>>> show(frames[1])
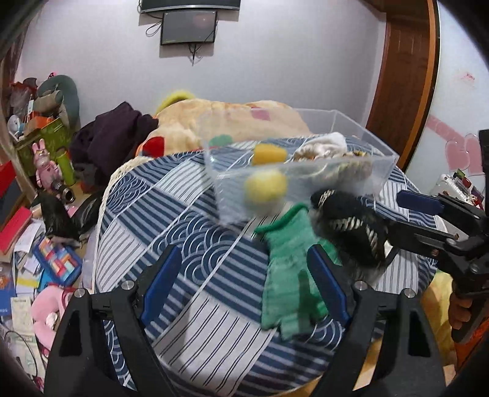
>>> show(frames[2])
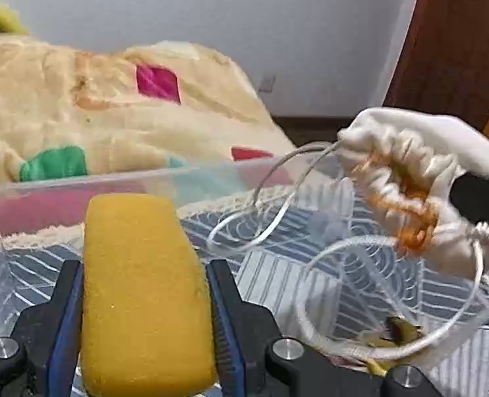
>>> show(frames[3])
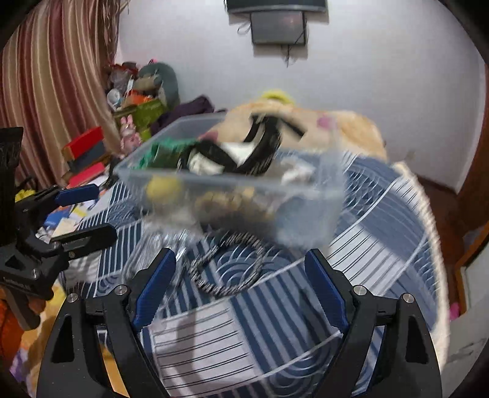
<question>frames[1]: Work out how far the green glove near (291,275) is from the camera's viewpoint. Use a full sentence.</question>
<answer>Relative to the camera, the green glove near (291,275) sits at a depth of 13 centimetres.</answer>
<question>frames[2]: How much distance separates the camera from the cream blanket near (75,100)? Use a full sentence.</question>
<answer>Along the camera's viewing axis, the cream blanket near (75,100) is 59 centimetres out.</answer>
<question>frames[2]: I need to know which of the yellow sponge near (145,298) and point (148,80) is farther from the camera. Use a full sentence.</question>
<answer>Given the yellow sponge near (145,298) and point (148,80), the farther one from the lens is point (148,80).</answer>
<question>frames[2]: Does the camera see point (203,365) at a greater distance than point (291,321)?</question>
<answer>No.</answer>
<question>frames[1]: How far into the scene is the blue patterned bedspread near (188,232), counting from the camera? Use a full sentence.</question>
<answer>Looking through the camera, the blue patterned bedspread near (188,232) is about 19 centimetres away.</answer>
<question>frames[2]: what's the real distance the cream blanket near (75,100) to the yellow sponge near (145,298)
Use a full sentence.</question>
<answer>Between the cream blanket near (75,100) and the yellow sponge near (145,298), the distance is 58 centimetres.</answer>
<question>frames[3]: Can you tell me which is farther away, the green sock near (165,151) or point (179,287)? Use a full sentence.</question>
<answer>Of the green sock near (165,151) and point (179,287), the more distant from the viewpoint is the green sock near (165,151).</answer>
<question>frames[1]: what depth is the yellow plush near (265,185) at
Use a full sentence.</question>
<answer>The yellow plush near (265,185) appears at a camera distance of 17 centimetres.</answer>
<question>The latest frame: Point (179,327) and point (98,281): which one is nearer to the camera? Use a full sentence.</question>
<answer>Of point (98,281) and point (179,327), the one nearer the lens is point (179,327).</answer>
